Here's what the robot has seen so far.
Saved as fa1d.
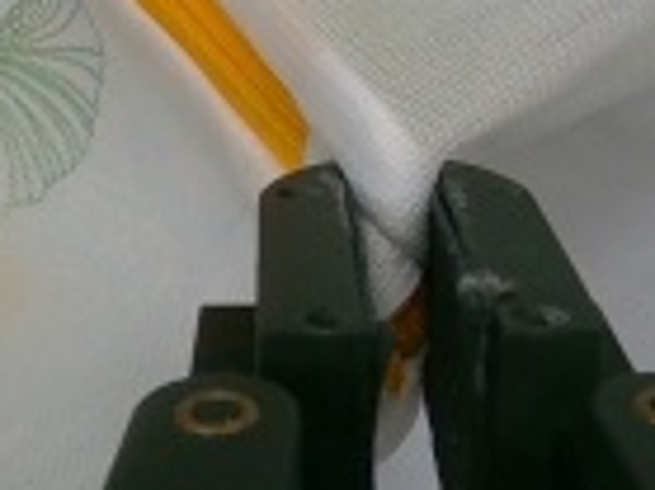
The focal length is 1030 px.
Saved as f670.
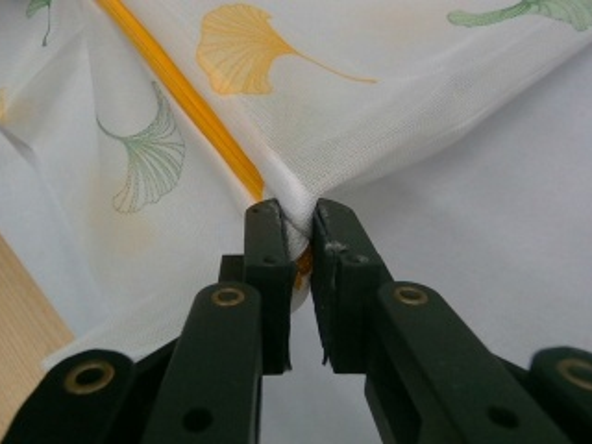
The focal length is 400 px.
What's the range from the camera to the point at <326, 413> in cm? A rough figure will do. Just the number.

15

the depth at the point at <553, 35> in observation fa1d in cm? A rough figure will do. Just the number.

12

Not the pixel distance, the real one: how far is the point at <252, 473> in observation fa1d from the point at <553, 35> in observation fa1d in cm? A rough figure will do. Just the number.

8

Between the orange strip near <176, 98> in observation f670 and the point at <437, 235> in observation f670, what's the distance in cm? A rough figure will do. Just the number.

12

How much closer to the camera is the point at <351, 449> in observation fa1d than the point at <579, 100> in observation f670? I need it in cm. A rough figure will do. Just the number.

10

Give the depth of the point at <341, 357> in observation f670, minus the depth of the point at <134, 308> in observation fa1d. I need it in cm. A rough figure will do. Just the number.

-9

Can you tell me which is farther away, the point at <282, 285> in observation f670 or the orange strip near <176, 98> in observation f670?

orange strip near <176, 98> in observation f670

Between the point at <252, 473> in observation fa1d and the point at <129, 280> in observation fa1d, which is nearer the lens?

point at <252, 473> in observation fa1d

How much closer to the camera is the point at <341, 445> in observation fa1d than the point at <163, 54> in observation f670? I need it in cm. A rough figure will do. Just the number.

8

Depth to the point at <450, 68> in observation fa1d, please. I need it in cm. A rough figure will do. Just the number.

12

